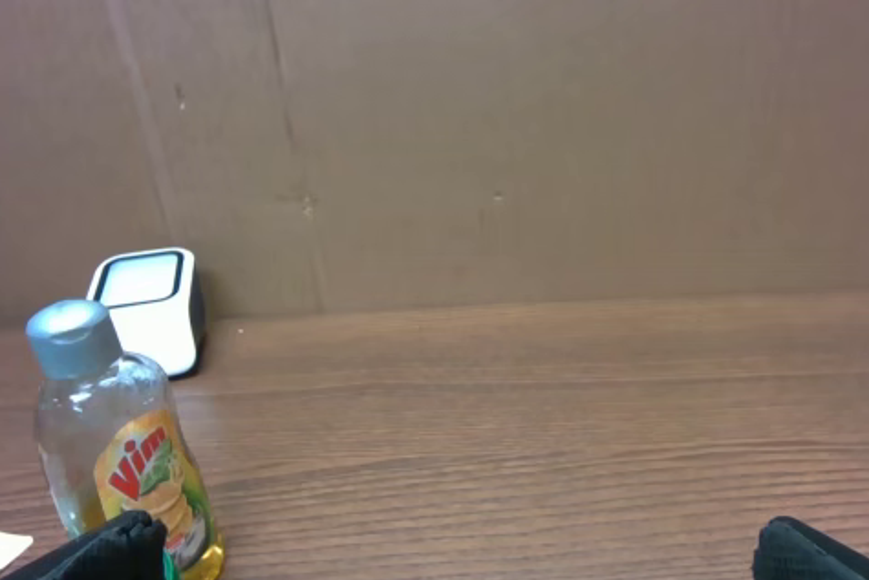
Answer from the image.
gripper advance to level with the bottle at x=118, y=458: 0.14 meters
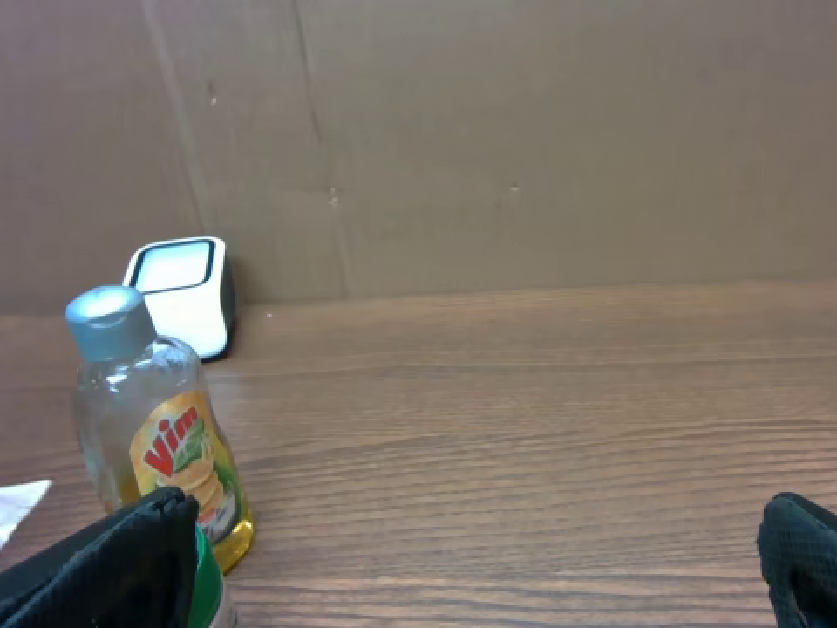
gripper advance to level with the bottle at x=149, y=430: 0.14 meters
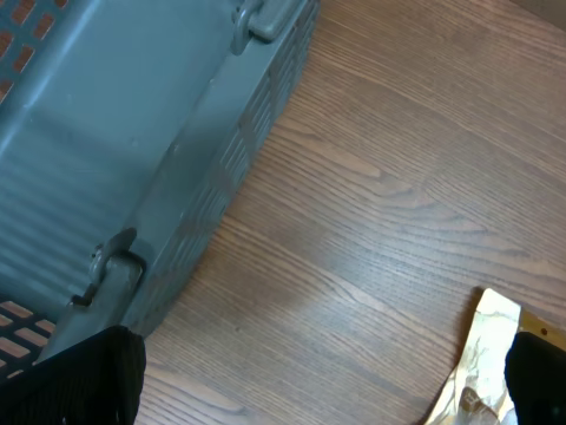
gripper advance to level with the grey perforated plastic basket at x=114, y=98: 0.33 meters
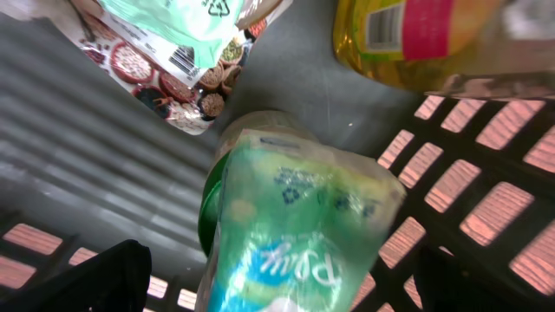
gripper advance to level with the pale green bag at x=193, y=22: 0.06 meters
